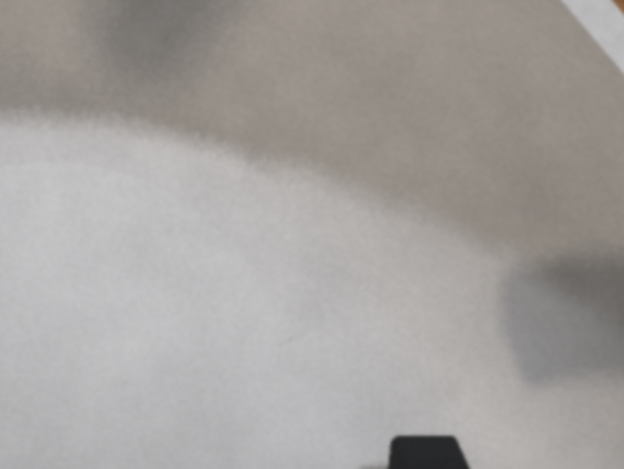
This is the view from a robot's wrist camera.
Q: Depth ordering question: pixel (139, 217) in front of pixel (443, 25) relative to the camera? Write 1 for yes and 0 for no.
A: 0
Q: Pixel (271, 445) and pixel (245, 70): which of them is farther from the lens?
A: Pixel (271, 445)
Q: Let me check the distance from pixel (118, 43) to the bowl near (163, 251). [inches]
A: Approx. 1.4 in
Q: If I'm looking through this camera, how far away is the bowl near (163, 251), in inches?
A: Approx. 5.1 in
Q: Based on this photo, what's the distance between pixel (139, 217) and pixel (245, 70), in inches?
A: Approx. 1.2 in
